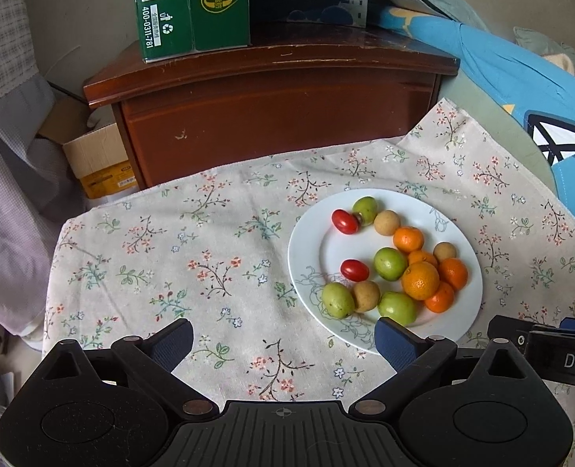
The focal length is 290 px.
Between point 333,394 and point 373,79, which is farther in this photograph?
point 373,79

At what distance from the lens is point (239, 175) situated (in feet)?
1.209

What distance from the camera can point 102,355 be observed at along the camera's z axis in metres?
0.083

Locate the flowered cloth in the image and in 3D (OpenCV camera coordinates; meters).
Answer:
[189,261], at (-0.100, 0.028, 0.291)

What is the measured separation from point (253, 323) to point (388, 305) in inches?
4.54

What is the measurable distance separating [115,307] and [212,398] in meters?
0.136

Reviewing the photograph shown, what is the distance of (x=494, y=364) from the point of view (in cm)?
7.0

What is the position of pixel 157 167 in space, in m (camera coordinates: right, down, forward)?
(-0.165, -0.086, 0.346)

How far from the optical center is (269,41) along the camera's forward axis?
0.288m

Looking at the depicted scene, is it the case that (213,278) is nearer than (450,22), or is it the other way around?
(213,278)

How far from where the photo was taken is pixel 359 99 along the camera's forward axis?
0.365m

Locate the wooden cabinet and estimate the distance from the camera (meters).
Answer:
(276, 107), 0.342 meters

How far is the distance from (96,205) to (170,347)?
487 mm

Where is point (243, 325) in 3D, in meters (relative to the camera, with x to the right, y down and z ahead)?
(-0.039, 0.079, 0.245)

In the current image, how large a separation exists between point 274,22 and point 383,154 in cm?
33.6

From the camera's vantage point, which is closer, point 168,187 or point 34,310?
point 168,187

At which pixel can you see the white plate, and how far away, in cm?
[304,253], 28.3 cm

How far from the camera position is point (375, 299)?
0.235 metres

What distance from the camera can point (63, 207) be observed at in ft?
1.399

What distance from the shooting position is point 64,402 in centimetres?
4.7
